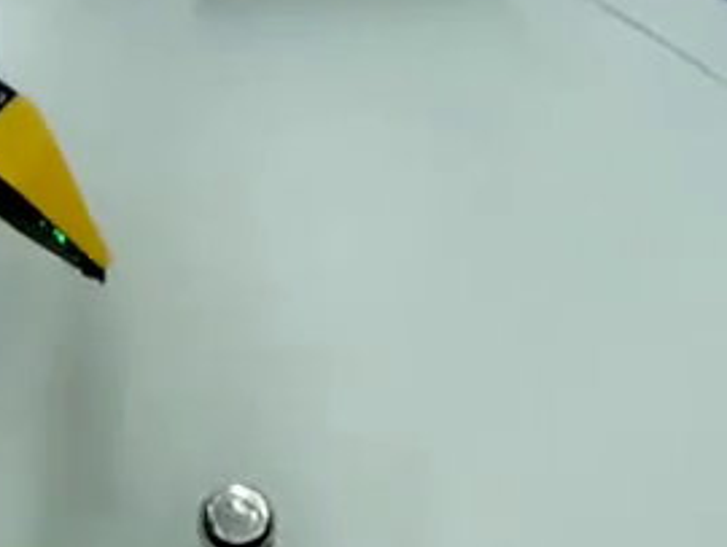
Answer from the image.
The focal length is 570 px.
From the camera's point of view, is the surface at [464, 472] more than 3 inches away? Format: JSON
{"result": true}

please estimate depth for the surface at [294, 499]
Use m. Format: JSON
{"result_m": 0.154}

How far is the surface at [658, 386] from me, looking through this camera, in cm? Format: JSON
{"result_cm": 19.9}

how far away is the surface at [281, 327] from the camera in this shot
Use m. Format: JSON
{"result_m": 0.188}

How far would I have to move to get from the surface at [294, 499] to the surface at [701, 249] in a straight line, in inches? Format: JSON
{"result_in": 9.1}

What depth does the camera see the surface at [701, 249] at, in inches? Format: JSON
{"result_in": 10.0}

